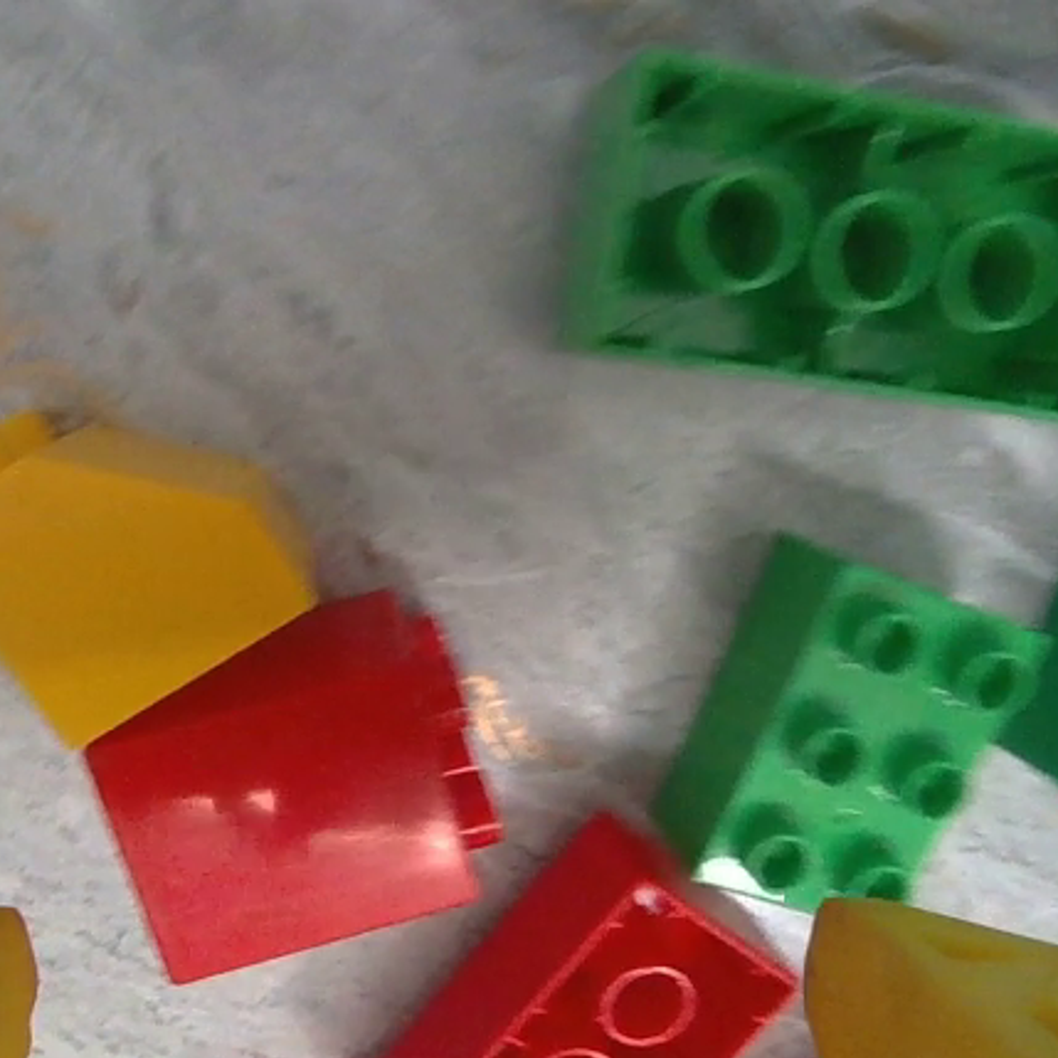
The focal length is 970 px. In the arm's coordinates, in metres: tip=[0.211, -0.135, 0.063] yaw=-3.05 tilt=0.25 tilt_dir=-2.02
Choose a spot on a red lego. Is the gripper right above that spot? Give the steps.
Red lego: pixel (279, 827)
Spot straight below the gripper: (391, 850)
Gap right in the picture ≈ -0.013 m
Gap up in the picture ≈ 0.003 m
Picture right, in the arm's axes = (cos(yaw), sin(yaw)) = (cos(-3.05), sin(-3.05)) = (-0.996, -0.091)
Picture up, in the arm's axes = (-sin(yaw), cos(yaw)) = (0.091, -0.996)
Move = gap right × picture right + gap up × picture up = -0.013 × (-0.996, -0.091) + 0.003 × (0.091, -0.996) = (0.013, -0.002) m
New position = tip + move = (0.211, -0.135) + (0.013, -0.002) = (0.224, -0.137) m
Length of the move = √(0.013² + (-0.002)²) = 0.013 m
Lined up (within 0.02 m)? 0.013 < 0.02, so yes
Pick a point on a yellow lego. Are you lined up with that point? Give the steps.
Yellow lego: pixel (107, 568)
Spot straight below the gripper: (391, 850)
Gap right in the picture ≈ -0.030 m
Gap up in the picture ≈ 0.035 m
Picture right, in the arm's axes = (cos(yaw), sin(yaw)) = (cos(-3.05), sin(-3.05)) = (-0.996, -0.091)
Picture up, in the arm's axes = (-sin(yaw), cos(yaw)) = (0.091, -0.996)
Move = gap right × picture right + gap up × picture up = -0.030 × (-0.996, -0.091) + 0.035 × (0.091, -0.996) = (0.033, -0.032) m
New position = tip + move = (0.211, -0.135) + (0.033, -0.032) = (0.244, -0.167) m
Length of the move = √(0.033² + (-0.032)²) = 0.046 m
Lined up (within 0.02 m)? 0.046 ≥ 0.02, so no
